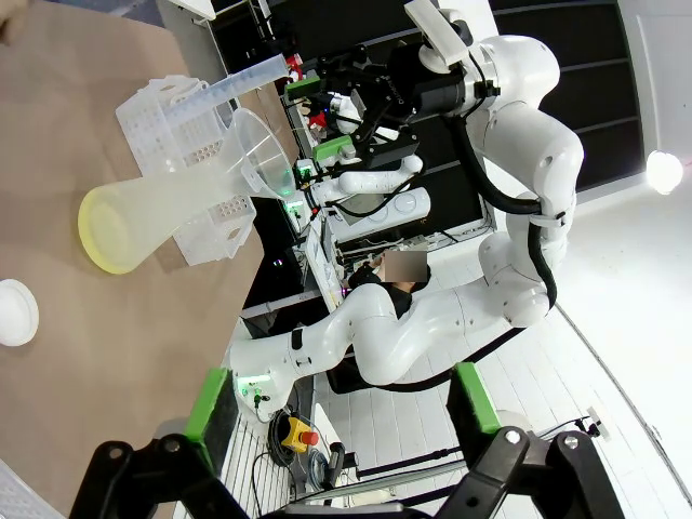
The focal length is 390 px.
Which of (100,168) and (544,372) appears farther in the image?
(544,372)

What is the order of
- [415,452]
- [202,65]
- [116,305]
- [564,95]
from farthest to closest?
1. [564,95]
2. [202,65]
3. [415,452]
4. [116,305]

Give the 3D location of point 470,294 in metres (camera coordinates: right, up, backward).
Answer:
(0.270, -0.060, -0.804)

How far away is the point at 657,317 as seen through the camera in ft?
8.812

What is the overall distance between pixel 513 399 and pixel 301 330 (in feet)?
8.298

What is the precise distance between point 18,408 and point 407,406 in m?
3.189

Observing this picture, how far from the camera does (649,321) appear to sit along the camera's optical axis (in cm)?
269.8

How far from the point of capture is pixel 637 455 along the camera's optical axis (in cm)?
184.7

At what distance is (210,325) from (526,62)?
0.572 metres

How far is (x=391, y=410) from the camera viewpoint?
3.140 m

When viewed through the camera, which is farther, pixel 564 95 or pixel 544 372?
pixel 564 95

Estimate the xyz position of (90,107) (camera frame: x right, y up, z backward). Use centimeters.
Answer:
(-33.1, 20.7, -40.5)

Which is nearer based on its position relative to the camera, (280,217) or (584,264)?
(280,217)

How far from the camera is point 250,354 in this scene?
0.867m

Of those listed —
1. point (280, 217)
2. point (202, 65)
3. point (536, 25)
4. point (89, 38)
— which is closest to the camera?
point (89, 38)

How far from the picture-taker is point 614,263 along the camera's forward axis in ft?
11.463

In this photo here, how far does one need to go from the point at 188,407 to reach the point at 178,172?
0.953 feet

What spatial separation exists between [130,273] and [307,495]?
772mm

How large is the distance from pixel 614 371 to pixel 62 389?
11.013 ft

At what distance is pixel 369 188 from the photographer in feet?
6.256

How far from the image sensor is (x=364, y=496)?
1258 millimetres

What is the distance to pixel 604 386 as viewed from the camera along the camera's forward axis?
2445 mm

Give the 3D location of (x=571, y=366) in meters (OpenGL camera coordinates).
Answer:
(1.853, -0.810, -2.755)
